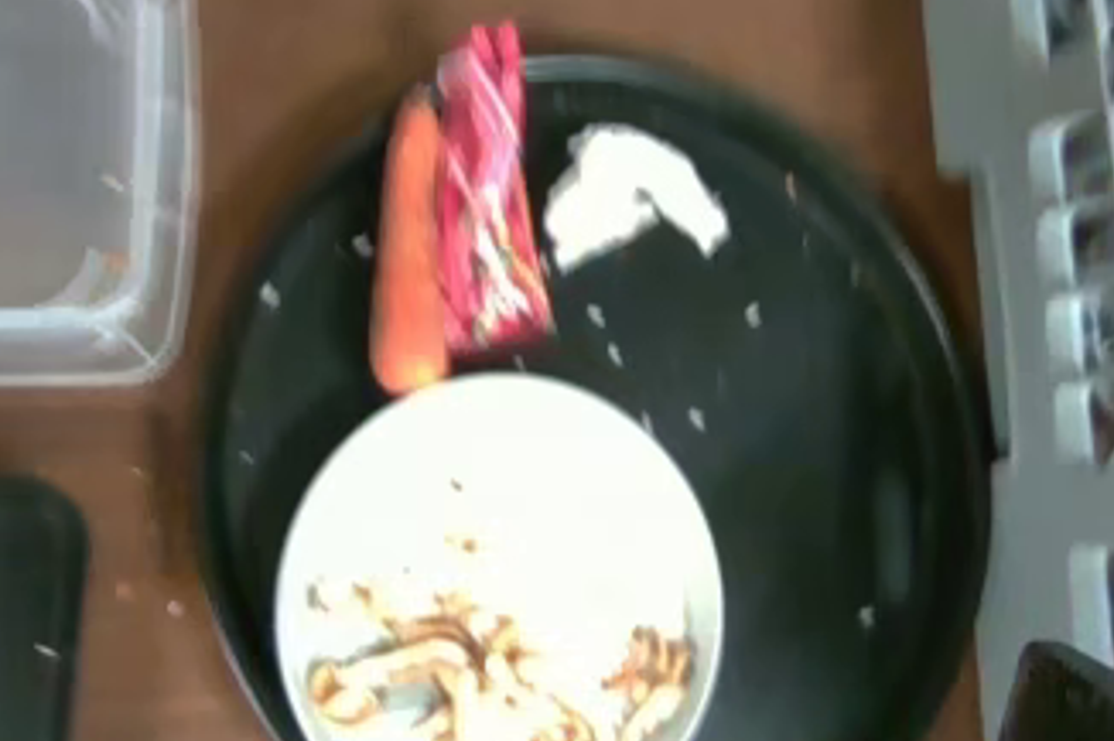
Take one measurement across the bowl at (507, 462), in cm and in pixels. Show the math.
Real size ≈ 18.6 cm
Opposite edges: (281, 672), (715, 563)
Size in the image = √((715 - 281)² + (672 - 563)²) = 447 px
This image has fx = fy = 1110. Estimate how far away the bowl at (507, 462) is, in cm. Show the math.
Depth = focal length × real size / size in the image = 1110 × 18.6 / 447 = 46.2 cm
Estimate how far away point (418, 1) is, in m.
0.514
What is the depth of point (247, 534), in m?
0.440
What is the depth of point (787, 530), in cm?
50.6
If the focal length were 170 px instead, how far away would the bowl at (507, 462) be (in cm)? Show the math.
Depth = focal length × real size / size in the image = 170 × 18.6 / 447 = 7.1 cm
